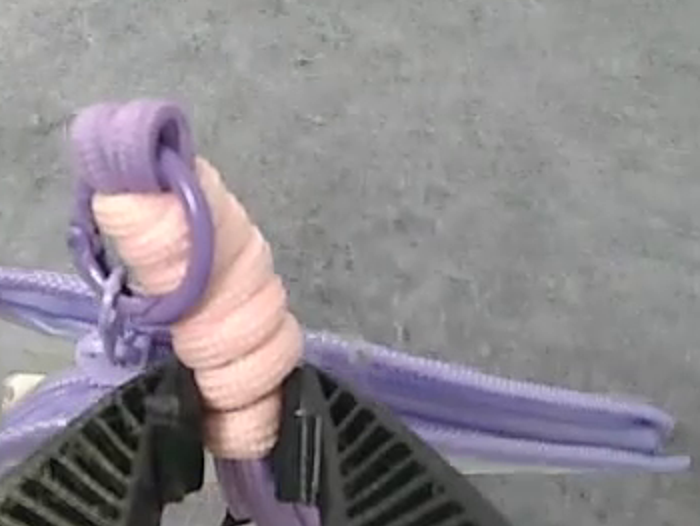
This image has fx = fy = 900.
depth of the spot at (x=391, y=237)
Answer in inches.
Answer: around 15.2 in
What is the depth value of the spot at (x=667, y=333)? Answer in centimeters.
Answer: around 38.5 cm
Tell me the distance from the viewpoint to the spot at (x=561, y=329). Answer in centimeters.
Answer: around 37.9 cm
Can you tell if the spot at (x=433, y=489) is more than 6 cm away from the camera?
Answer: yes
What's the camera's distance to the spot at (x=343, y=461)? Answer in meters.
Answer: around 0.113 m
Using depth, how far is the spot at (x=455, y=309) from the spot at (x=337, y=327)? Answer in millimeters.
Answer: around 50 mm
